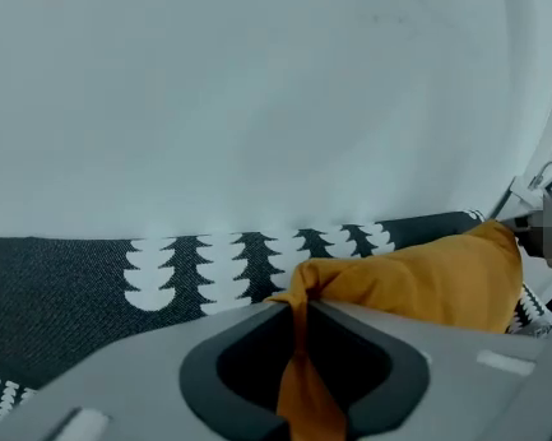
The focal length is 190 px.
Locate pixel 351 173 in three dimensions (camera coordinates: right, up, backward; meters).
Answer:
(0.089, 0.056, -0.214)

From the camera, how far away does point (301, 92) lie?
14.6 cm

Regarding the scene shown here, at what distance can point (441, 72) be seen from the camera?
5.82 inches

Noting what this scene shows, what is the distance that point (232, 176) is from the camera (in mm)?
180

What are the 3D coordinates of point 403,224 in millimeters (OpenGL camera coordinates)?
(209, -9, -275)

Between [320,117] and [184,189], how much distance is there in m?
0.144

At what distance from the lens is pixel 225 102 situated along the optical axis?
139mm

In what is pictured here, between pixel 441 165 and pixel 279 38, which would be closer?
pixel 279 38

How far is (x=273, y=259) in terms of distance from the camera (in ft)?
0.641

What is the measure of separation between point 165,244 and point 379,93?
0.858ft

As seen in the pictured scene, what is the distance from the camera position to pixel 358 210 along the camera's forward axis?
25.5cm

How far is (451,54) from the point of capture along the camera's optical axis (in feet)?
0.433

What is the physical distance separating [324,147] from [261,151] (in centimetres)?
6.5

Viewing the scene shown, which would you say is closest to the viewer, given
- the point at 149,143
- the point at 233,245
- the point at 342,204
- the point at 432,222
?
the point at 149,143

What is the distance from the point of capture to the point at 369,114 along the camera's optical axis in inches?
6.73

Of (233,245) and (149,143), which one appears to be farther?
(233,245)

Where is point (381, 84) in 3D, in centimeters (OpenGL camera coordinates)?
(10.5, 14.1, -15.2)

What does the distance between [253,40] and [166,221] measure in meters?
0.179

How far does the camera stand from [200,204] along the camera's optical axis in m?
0.187

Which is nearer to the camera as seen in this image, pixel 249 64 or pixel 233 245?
pixel 249 64

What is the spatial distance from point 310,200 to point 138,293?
0.199 metres

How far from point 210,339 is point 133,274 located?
13.3cm

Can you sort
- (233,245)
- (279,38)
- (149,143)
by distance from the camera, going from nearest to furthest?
1. (279,38)
2. (149,143)
3. (233,245)
